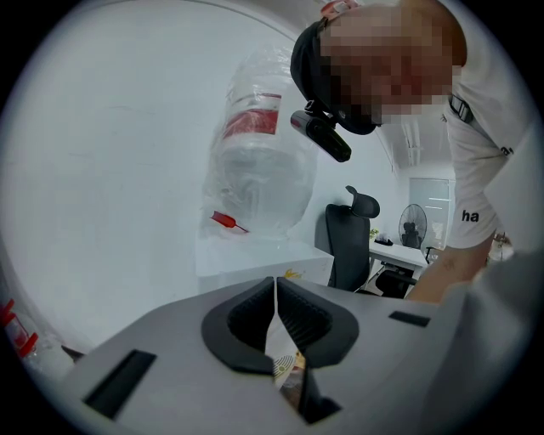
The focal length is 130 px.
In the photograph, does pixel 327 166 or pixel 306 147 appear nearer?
pixel 306 147

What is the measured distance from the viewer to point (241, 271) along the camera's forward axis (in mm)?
162

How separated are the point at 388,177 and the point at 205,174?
285.8 cm

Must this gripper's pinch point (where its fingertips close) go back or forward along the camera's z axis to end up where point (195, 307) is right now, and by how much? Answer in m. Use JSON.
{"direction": "back", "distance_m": 0.052}

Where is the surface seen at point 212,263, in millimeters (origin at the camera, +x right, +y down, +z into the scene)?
(-89, 71, 170)

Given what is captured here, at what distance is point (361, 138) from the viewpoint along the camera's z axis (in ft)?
3.295

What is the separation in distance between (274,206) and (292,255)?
103 mm

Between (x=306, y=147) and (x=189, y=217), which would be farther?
(x=189, y=217)

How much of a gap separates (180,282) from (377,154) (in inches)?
88.89

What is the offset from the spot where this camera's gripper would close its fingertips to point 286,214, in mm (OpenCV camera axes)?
(18, -54, 153)

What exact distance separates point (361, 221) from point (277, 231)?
0.855m

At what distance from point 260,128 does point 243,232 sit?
0.208 metres

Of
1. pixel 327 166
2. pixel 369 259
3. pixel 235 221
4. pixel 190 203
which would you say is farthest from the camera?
pixel 369 259

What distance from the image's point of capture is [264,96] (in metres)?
0.201

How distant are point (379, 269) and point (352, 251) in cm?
279.1

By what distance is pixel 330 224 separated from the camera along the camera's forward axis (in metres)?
0.644

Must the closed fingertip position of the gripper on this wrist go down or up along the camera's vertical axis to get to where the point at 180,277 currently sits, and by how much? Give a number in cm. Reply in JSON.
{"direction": "down", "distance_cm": 15.6}

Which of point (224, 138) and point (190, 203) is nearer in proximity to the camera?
point (224, 138)

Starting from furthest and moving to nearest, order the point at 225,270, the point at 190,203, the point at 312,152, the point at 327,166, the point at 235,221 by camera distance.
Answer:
1. the point at 327,166
2. the point at 190,203
3. the point at 312,152
4. the point at 235,221
5. the point at 225,270

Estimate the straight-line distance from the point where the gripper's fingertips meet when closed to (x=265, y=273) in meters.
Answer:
0.083

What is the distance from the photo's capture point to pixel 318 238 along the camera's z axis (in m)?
0.728

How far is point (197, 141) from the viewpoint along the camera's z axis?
1.098ft

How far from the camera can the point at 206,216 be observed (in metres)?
0.382

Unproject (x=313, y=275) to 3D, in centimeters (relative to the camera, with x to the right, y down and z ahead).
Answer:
(8.5, 12.9, 25.1)

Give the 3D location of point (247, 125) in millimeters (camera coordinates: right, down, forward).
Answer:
(-48, -169, 210)

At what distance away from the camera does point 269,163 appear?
0.220 m

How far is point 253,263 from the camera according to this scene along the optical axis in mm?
184
